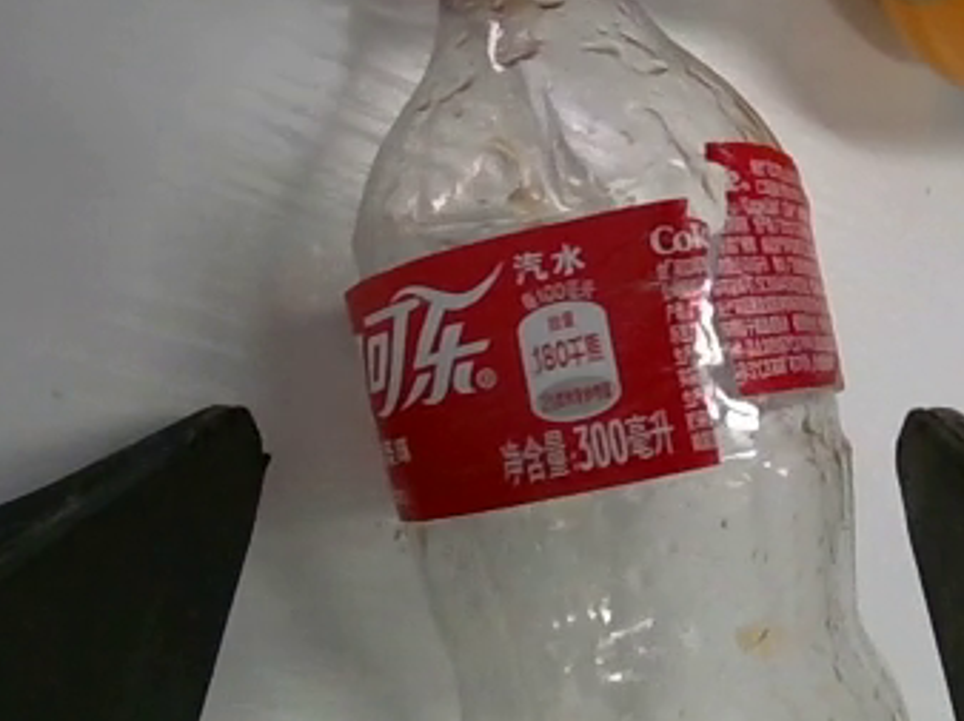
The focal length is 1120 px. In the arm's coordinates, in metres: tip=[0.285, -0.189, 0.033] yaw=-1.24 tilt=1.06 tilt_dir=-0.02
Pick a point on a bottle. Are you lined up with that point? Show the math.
Bottle: at (588, 303)
Spot straight below the gripper: (574, 428)
Error right in the picture ≈ -0.013 m
Error up in the picture ≈ 0.014 m
Picture right, in the arm's axes = (cos(yaw), sin(yaw)) = (cos(-1.24), sin(-1.24)) = (0.325, -0.946)
Picture up, in the arm's axes = (-sin(yaw), cos(yaw)) = (0.946, 0.325)
Move = error right × picture right + error up × picture up = -0.013 × (0.325, -0.946) + 0.014 × (0.946, 0.325) = (0.009, 0.017) m
Target = tip + move = (0.285, -0.189) + (0.009, 0.017) = (0.294, -0.172) m
Distance to move = √(0.009² + 0.017²) = 0.019 m
Lined up (within 0.02 m)? 0.019 < 0.02, so yes
